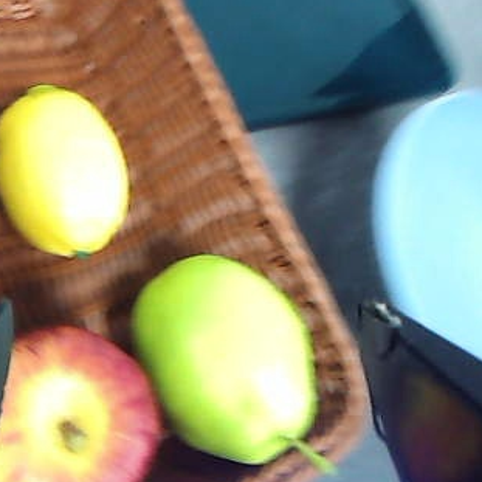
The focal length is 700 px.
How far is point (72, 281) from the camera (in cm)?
33.0
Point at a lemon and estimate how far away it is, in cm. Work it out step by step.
Location: (61, 172)
Endpoints: (61, 87), (61, 254)
Apparent span = 254 - 87 = 167 px
True span ≈ 7.5 cm
Depth = focal length * true span / apparent span = 700 * 7.5 / 167 = 31.4 cm
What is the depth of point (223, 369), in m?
0.271
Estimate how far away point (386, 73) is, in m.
0.508
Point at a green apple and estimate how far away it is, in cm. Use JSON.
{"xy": [227, 354], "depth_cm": 27.3}
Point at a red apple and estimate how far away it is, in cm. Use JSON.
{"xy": [68, 436], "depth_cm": 24.1}
